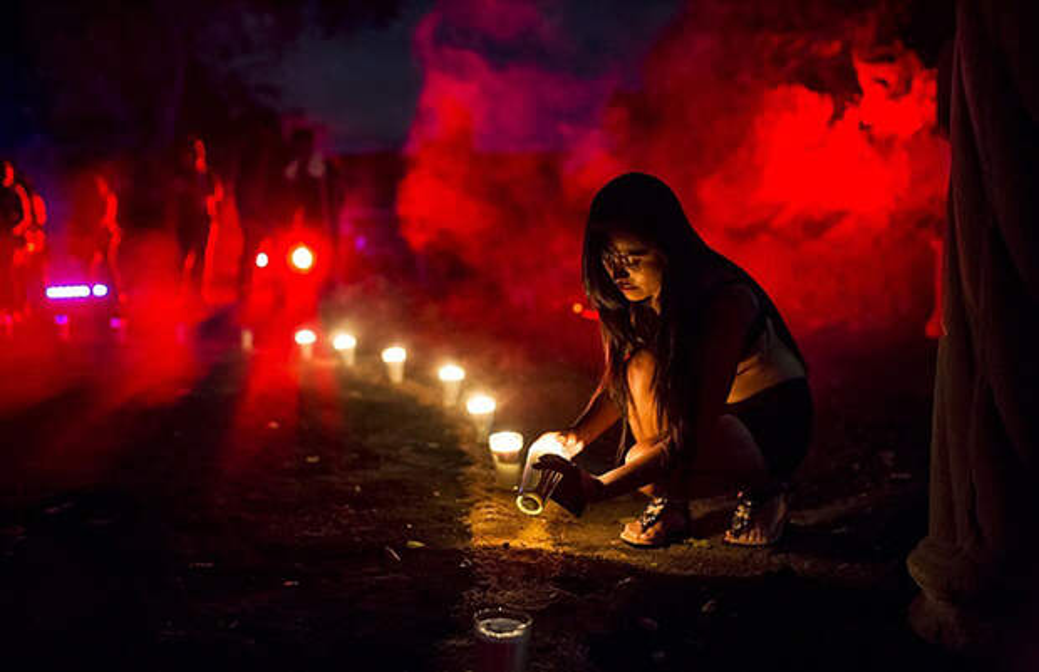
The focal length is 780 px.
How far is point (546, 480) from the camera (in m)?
3.70
